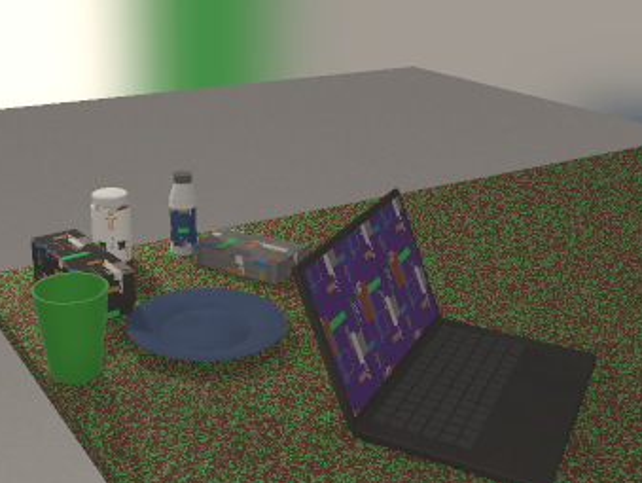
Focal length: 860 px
> please estimate depth for the laptop seen at (434,360)
Use inches.
43.0
> Tell me how far into the scene the box seen at (249,254) sits, measured from the camera. Use inches.
52.5
> How far away from the viewer does the bottle seen at (182,214) sit (inches)?
54.2
